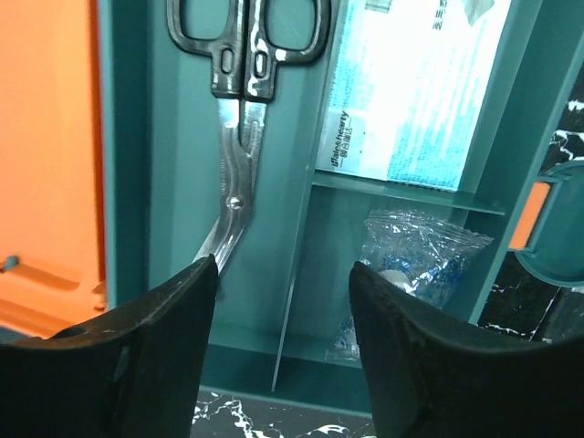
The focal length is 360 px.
When the point at (411, 338) and the point at (93, 242) are compared by distance to the camera, the closer is the point at (411, 338).
When the point at (151, 224) and the point at (338, 42) are compared by distance to the camera, the closer is the point at (338, 42).
When the point at (292, 303) and the point at (75, 28) are compared by distance to the camera, the closer is the point at (75, 28).
The range from the camera to the point at (39, 315) is 19 centimeters.
Between the point at (292, 303) and the point at (151, 224), the distance is 8 centimeters.
From the point at (411, 338) to the point at (338, 42) it is 10 centimeters.
